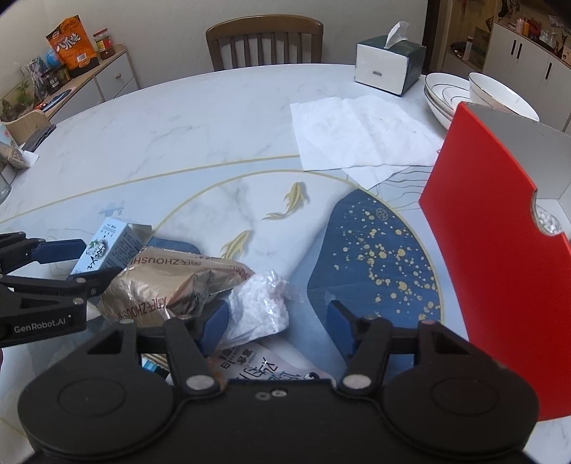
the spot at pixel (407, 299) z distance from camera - 0.175 m.
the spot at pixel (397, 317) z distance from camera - 0.168 m.
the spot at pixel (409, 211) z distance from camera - 0.219 m.
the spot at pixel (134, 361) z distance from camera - 0.059 m.
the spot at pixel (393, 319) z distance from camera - 0.168 m.
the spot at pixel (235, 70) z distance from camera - 0.424 m.
